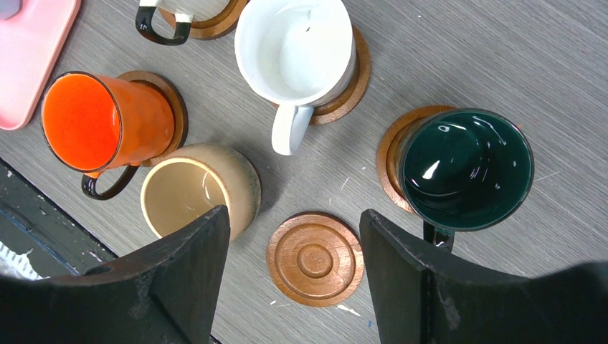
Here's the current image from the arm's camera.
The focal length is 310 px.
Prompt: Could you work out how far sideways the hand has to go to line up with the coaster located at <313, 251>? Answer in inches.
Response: right 0.7

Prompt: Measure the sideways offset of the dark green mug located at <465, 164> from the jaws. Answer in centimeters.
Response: right 16.0

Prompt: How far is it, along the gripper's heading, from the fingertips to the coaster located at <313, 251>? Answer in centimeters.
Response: 7.5

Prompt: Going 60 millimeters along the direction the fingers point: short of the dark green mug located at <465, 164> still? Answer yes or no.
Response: yes

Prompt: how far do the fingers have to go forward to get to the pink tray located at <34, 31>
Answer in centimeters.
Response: 29.1

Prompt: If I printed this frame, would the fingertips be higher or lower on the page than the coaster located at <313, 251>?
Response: higher

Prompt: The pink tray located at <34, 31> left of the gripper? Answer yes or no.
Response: yes

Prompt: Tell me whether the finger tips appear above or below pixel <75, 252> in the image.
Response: above

